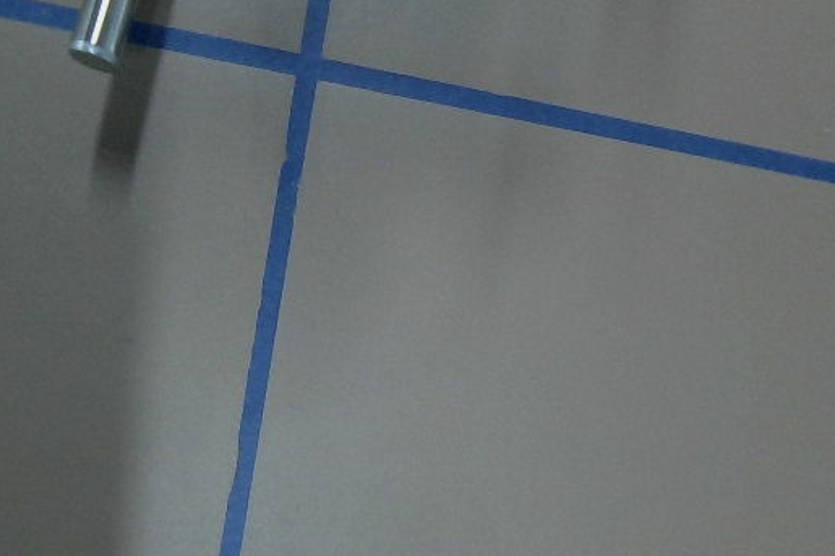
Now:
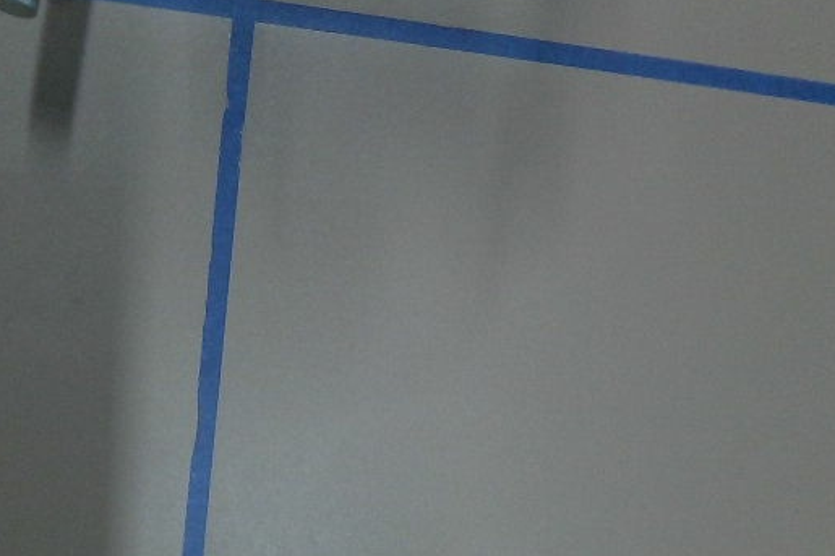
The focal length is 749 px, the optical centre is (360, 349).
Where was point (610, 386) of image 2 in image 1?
[637, 447]
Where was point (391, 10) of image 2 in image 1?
[449, 76]
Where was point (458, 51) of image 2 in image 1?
[510, 118]
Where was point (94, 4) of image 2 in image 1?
[164, 54]
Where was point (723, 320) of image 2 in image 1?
[749, 389]
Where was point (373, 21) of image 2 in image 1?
[431, 85]
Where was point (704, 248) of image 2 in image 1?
[734, 319]
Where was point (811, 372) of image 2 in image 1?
[829, 443]
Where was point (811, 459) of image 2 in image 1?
[825, 527]
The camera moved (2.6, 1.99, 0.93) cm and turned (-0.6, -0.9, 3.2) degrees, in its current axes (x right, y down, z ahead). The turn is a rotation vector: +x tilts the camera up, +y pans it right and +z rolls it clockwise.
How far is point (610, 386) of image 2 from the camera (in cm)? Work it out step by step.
In image 1: (637, 447)
Lens distortion: small
With the camera's turn undone = (637, 447) rotated by (0.6, 0.9, -3.2) degrees = (655, 424)
Parallax in x = 655 - 610 = 45 px
Pixels from centre = 655 - 360 = 295 px
Depth = (focal length · move right - pixels from centre · move ahead) / parallax = (749 · 2.6 - 295 · 0.93) / 45 = (1947.4 - 274.35) / 45 = 1673.05 / 45 = 37.2 cm
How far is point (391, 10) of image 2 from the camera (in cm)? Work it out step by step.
In image 1: (449, 76)
Lens distortion: small
With the camera's turn undone = (449, 76) rotated by (0.6, 0.9, -3.2) degrees = (446, 62)
Parallax in x = 446 - 391 = 55 px
Pixels from centre = 446 - 360 = 86 px
Depth = (focal length · move right - pixels from centre · move ahead) / parallax = (749 · 2.6 - 86 · 0.93) / 55 = (1947.4 - 79.98) / 55 = 1867.42 / 55 = 34.0 cm
